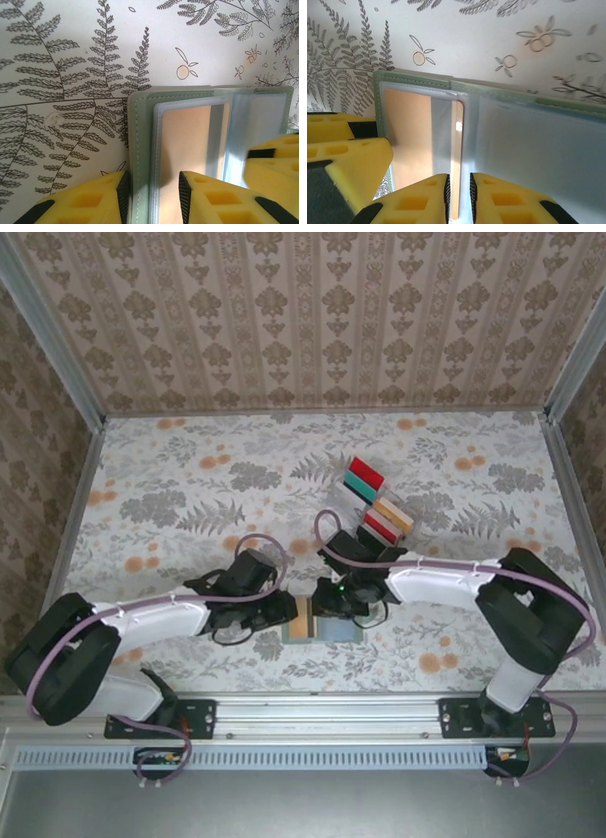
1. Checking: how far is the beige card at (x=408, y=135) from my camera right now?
11.7 cm or so.
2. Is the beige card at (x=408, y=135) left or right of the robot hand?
The beige card at (x=408, y=135)? left.
